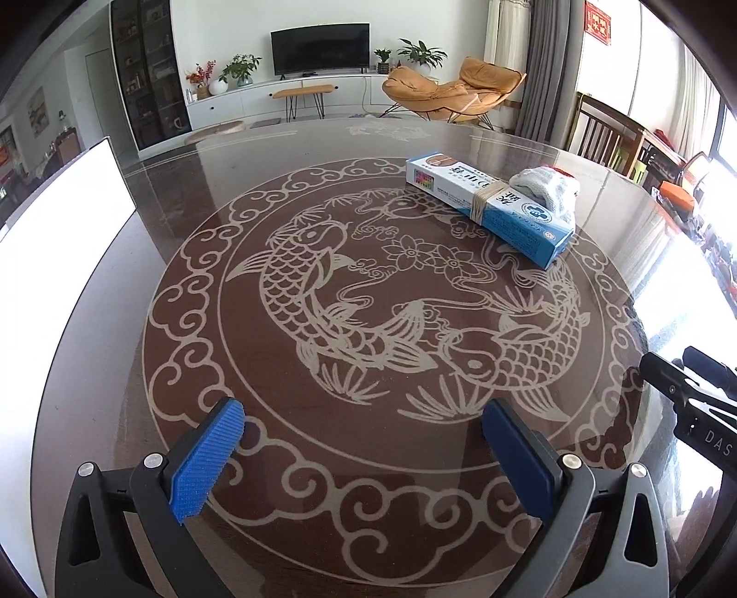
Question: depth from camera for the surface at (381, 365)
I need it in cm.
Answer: about 12.9 cm

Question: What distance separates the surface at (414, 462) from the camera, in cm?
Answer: about 10.2 cm

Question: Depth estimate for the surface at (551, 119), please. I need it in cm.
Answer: about 153.2 cm

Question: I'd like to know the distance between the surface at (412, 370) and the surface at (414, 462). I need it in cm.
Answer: about 4.2 cm

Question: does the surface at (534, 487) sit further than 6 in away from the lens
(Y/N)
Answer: N

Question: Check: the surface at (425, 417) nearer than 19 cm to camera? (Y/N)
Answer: Y

